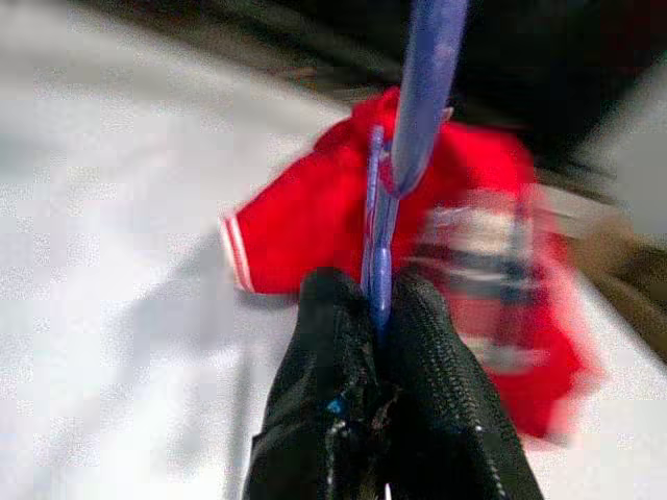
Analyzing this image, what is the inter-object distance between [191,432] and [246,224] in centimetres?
11.5

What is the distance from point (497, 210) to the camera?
0.233 meters

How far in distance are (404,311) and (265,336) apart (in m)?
0.201

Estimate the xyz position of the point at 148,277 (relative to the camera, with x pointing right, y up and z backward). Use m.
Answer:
(-0.113, -0.020, -0.259)

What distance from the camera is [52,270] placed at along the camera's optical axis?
233 mm

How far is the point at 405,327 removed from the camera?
0.236ft

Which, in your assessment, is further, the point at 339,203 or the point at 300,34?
the point at 300,34

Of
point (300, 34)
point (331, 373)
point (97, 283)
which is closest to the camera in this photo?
point (331, 373)

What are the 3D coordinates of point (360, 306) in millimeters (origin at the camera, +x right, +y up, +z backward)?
(5, -12, -79)

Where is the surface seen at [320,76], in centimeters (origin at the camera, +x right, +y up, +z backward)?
(-2.8, 39.3, -98.3)

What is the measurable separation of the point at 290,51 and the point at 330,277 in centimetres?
103.4

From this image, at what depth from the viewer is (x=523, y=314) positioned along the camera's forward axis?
230mm

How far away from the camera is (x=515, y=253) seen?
23.2 cm

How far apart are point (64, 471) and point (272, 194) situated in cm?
16.7

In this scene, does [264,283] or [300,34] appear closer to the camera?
[264,283]

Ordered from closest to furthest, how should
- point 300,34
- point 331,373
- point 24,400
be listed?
point 331,373
point 24,400
point 300,34

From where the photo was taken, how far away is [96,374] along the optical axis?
202 millimetres

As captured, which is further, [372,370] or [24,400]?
[24,400]

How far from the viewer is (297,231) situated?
253mm

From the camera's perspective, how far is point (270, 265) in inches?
9.87

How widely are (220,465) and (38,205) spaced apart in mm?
193

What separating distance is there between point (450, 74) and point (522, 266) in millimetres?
196

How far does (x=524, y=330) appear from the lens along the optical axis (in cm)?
23.0
